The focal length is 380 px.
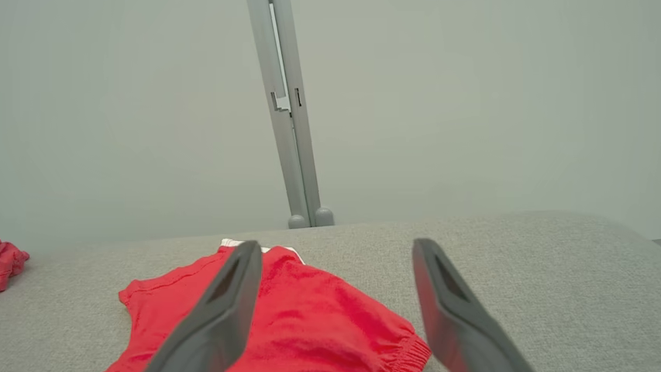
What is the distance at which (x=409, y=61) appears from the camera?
27.91 inches

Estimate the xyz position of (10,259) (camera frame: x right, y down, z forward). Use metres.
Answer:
(-0.399, 0.090, 0.450)

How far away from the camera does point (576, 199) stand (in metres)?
0.80

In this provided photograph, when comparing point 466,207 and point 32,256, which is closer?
point 32,256

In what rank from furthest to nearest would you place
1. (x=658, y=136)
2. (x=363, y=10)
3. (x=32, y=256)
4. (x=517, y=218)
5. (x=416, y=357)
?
(x=658, y=136), (x=363, y=10), (x=32, y=256), (x=517, y=218), (x=416, y=357)

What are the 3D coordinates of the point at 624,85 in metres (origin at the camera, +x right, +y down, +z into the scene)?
(0.540, -0.184, 0.710)

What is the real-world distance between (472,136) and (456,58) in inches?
5.88

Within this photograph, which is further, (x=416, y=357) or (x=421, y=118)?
(x=421, y=118)

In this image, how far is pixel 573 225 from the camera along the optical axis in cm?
44.3

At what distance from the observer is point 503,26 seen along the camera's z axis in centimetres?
68.4

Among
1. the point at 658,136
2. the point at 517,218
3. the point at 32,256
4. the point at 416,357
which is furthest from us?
the point at 658,136

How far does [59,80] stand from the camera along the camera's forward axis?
2.390 ft

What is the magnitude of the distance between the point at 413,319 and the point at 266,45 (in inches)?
22.15

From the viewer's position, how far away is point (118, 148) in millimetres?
773

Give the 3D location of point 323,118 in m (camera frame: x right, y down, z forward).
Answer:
(-0.013, -0.128, 0.753)

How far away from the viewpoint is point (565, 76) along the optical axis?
709mm

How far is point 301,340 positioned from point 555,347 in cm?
18.5

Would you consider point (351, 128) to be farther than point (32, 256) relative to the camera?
Yes

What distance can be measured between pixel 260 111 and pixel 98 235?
48.4cm

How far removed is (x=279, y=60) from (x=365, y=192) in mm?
309

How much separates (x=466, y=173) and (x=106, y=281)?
26.03 inches

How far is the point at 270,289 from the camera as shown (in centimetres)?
33.9

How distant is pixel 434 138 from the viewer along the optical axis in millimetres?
759
